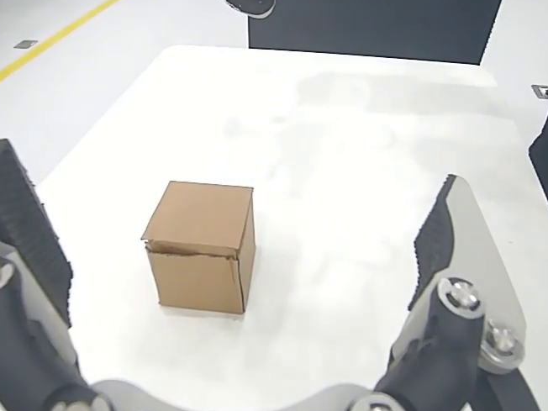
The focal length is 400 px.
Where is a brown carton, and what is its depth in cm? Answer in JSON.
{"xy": [198, 235], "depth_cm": 32.6}
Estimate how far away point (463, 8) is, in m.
1.11
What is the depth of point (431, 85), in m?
0.64
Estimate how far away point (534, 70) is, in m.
1.98
